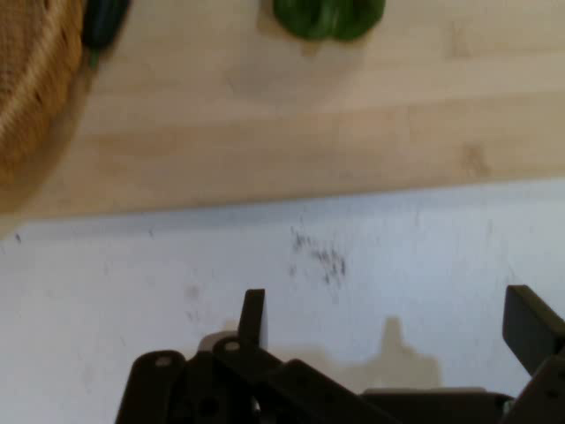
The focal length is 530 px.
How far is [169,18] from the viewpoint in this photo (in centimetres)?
36.0

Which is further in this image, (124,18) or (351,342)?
(124,18)

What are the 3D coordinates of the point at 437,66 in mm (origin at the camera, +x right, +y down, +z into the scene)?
(98, -92, 341)

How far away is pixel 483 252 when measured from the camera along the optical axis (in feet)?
1.04

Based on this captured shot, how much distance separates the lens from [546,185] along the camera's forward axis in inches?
12.72

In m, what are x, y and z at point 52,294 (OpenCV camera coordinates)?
(-0.141, 0.051, 0.330)

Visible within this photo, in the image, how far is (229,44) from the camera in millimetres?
353

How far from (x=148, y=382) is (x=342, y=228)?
0.23 meters

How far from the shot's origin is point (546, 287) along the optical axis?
0.31 metres

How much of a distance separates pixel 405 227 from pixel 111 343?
0.19 metres

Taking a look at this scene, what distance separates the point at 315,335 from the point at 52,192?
188mm

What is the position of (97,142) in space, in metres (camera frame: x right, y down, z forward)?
(-0.120, -0.044, 0.347)

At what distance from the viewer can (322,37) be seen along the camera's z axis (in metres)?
0.35

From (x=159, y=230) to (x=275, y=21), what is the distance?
0.16 meters

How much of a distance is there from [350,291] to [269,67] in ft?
0.50

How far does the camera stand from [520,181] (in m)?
0.32

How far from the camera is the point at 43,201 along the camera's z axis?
342 millimetres

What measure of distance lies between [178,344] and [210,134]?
0.431ft

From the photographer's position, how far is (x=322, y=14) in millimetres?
332
